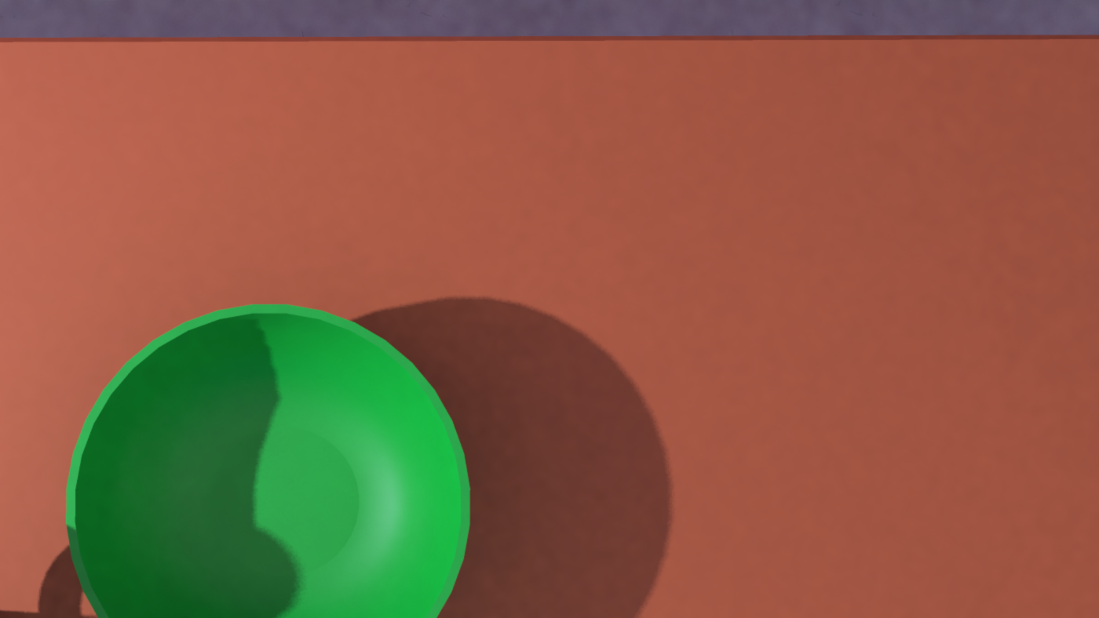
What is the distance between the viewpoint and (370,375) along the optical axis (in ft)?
2.564

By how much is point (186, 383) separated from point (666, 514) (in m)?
0.173

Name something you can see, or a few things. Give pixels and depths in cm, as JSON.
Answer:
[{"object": "bowl", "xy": [268, 476], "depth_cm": 79.7}]

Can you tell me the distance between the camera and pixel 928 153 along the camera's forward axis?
2.647 feet

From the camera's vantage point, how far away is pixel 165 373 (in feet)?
2.542

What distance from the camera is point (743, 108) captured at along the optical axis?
0.808 metres

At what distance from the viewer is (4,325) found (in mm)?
805

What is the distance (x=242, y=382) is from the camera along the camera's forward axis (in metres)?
0.792

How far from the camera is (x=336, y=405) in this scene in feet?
2.612

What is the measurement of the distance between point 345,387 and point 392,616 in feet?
0.264

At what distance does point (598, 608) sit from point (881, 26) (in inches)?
32.37

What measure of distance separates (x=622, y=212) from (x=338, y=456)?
13.2cm

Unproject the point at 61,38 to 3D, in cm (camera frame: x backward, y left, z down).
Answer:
(-81.2, 17.4, -9.6)

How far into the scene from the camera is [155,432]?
2.579ft

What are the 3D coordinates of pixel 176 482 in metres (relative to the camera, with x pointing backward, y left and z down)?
(-0.795, 0.130, 0.061)
